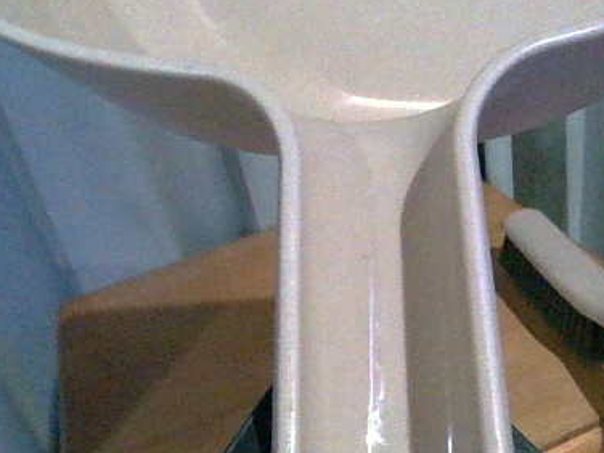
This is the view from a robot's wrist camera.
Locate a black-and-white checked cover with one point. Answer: No black-and-white checked cover in this image.
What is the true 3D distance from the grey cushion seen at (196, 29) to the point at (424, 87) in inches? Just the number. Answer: No grey cushion in view.
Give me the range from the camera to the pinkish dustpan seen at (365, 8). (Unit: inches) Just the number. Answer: 7.1
